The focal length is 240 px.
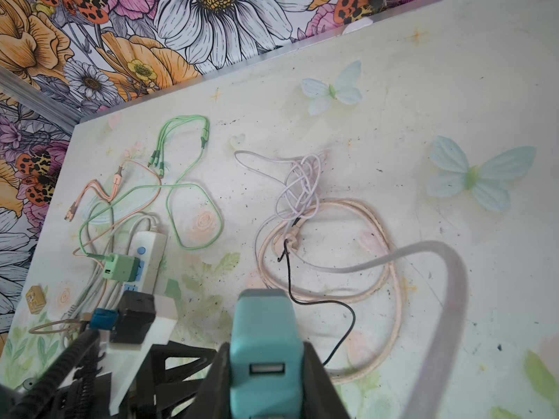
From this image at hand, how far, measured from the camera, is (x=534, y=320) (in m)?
0.249

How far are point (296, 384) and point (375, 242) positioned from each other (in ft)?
0.892

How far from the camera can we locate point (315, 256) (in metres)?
0.339

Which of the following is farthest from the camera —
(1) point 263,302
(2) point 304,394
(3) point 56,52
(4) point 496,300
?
(3) point 56,52

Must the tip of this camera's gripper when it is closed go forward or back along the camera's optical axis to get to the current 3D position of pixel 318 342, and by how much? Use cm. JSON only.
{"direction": "forward", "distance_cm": 21.1}

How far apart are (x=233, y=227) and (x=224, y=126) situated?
20.8 centimetres

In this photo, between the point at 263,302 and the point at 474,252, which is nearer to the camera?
the point at 263,302

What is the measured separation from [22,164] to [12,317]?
0.386m

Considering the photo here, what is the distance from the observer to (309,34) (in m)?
0.501

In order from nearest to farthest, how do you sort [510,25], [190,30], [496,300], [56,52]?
[496,300] < [510,25] < [190,30] < [56,52]

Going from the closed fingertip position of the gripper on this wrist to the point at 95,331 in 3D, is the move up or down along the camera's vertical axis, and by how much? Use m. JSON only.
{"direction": "down", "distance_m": 0.031}

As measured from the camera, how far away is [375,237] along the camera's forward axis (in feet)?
1.058

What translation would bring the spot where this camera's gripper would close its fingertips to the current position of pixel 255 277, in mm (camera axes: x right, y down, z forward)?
(-31, 45, 267)

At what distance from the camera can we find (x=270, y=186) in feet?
1.315

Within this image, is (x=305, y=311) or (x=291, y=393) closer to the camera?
(x=291, y=393)

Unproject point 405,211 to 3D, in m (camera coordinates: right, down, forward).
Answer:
(0.165, 0.004, 0.320)

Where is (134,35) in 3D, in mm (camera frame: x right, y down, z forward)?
(-313, -349, 507)

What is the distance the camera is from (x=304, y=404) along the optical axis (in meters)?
0.074

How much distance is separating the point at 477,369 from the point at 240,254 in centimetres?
31.4

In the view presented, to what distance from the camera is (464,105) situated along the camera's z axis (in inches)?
13.41

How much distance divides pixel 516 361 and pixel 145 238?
52.8 cm

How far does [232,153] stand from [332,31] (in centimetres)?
29.7

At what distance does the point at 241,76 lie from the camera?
512 millimetres

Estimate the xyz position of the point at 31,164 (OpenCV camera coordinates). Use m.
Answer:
(-0.707, -0.120, 0.639)

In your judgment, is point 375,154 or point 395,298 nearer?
point 395,298

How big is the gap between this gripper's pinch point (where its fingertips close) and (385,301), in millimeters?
251

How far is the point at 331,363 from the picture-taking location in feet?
0.955
